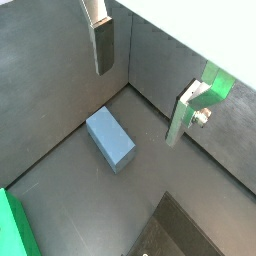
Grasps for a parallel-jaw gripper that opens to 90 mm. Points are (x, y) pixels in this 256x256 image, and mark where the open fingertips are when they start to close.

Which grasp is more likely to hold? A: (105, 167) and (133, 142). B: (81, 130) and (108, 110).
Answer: A

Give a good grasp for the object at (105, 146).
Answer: [[93, 155], [124, 127]]

